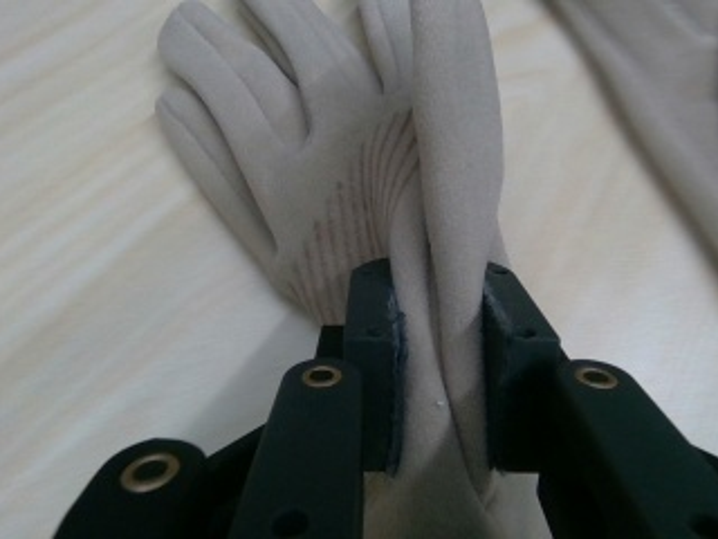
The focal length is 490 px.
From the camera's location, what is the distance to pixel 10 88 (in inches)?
5.85

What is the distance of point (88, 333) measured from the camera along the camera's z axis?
0.120 metres

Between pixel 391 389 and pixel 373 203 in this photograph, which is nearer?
pixel 391 389

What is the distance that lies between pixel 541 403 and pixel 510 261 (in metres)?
0.065

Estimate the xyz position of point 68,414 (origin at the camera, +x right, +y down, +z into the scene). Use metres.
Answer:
(-0.065, 0.033, 0.113)

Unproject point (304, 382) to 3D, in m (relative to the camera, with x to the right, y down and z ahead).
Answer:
(-0.008, 0.016, 0.069)

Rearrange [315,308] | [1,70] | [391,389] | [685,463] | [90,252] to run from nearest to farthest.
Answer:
1. [685,463]
2. [391,389]
3. [315,308]
4. [90,252]
5. [1,70]

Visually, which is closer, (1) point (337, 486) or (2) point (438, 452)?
(1) point (337, 486)

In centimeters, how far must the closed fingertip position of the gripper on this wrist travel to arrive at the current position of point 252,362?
4.5

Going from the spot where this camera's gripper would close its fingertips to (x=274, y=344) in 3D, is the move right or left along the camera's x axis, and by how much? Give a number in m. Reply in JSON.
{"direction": "left", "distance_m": 0.036}

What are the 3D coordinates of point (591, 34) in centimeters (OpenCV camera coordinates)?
(8.6, -8.7, 17.5)

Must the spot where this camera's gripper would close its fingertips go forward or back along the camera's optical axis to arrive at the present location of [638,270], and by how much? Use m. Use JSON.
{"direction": "forward", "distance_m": 0.022}

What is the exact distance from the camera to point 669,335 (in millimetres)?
127

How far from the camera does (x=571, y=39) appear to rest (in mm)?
173

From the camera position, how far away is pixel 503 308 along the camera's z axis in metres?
0.081

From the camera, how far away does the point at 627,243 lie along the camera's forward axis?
0.138 metres

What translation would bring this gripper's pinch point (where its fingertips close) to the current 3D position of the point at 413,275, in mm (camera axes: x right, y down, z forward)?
(-6, -6, -21)

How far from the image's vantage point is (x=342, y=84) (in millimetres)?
141

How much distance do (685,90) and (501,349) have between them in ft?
0.492

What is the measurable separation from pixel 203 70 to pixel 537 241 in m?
0.108

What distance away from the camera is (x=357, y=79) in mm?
143

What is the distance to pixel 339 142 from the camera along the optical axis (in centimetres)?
12.8

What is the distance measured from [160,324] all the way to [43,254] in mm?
36

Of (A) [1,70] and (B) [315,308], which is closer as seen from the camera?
(B) [315,308]

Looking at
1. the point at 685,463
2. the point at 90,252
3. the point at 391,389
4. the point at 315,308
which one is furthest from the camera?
the point at 90,252

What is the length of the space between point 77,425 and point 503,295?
3.83 inches
